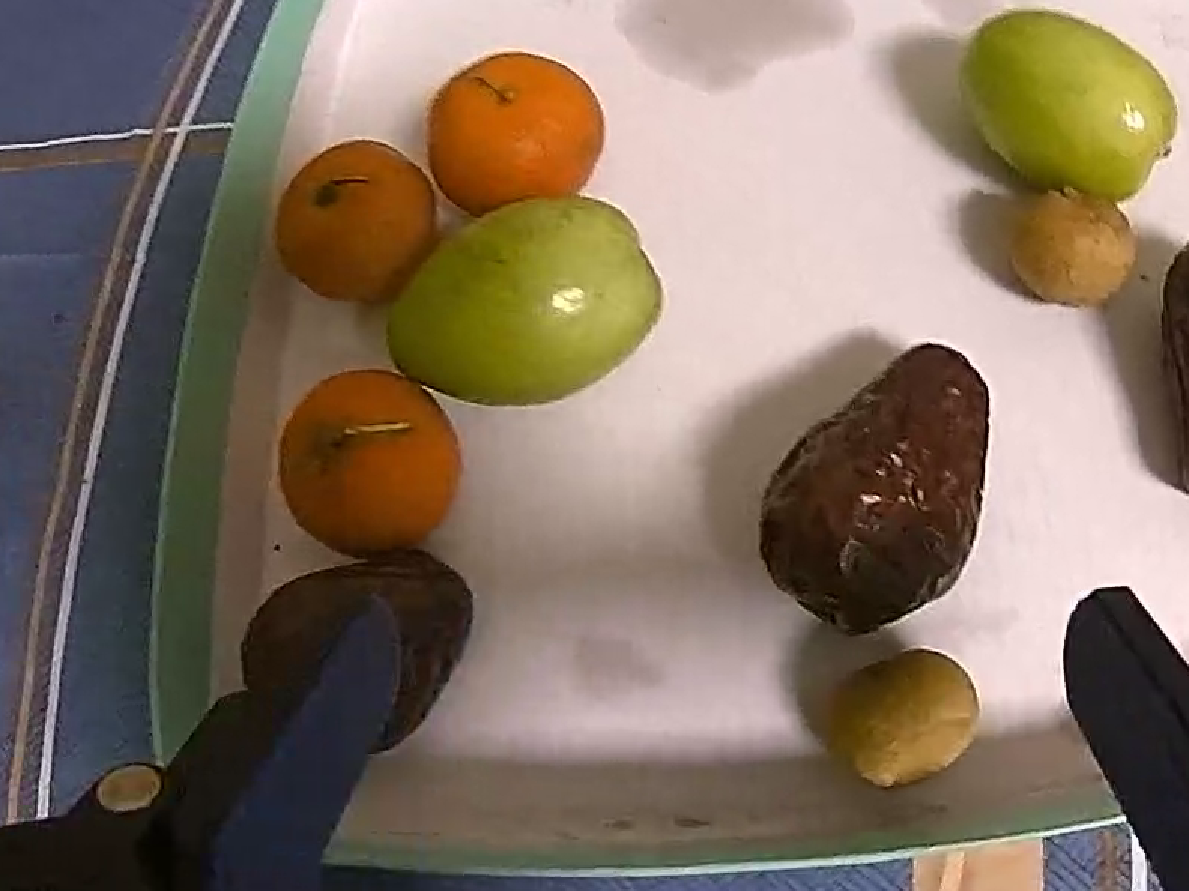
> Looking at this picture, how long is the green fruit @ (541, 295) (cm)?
5.1 cm
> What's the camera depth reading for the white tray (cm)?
23.0 cm
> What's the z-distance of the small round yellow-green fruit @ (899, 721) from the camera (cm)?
14.4 cm
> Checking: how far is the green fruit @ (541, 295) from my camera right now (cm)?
15.9 cm
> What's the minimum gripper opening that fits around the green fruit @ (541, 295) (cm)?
3.6 cm
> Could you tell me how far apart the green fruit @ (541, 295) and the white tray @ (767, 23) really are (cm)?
11.2 cm
